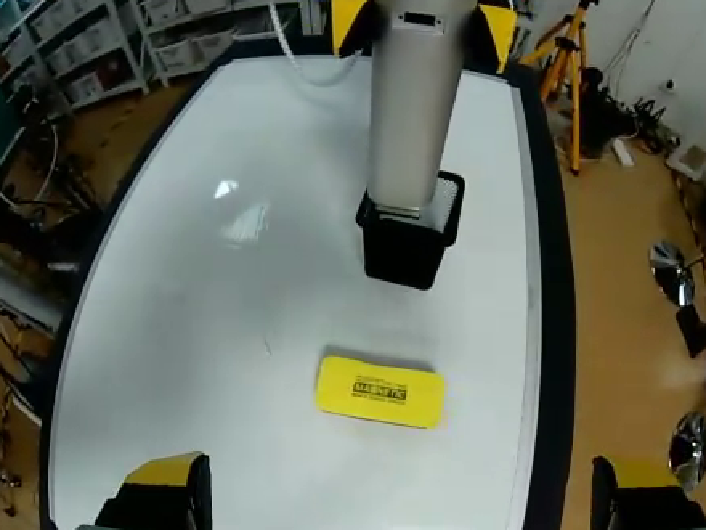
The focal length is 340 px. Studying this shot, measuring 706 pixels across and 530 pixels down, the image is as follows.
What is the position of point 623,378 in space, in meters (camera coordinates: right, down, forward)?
(1.064, 0.417, 0.968)

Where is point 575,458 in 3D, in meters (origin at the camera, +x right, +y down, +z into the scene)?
(0.775, 0.668, 0.858)

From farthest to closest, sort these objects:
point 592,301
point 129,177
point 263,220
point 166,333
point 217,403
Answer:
point 592,301, point 129,177, point 263,220, point 166,333, point 217,403

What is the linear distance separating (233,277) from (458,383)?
261 millimetres

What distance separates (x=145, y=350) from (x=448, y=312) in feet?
1.118

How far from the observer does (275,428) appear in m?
0.286

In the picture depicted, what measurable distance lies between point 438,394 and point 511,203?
257mm

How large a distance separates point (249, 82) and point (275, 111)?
132mm

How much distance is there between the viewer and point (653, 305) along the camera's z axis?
109.1 cm

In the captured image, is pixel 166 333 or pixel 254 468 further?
pixel 166 333

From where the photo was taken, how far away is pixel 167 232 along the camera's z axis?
1.309 feet

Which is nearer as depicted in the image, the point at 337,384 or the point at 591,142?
the point at 337,384

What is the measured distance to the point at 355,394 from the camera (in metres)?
0.271

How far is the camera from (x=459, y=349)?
0.309 metres

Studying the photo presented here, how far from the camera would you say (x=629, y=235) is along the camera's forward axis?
1.270 meters

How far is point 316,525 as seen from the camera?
240 mm

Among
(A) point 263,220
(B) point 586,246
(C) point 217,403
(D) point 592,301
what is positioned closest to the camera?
(C) point 217,403

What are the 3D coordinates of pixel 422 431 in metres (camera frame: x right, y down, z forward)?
(0.061, 0.150, 0.276)

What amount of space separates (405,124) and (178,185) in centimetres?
38.0

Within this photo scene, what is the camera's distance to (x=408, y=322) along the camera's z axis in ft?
1.065

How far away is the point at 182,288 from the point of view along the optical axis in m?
0.360

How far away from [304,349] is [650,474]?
30.1cm

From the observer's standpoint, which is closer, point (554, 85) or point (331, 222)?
point (331, 222)
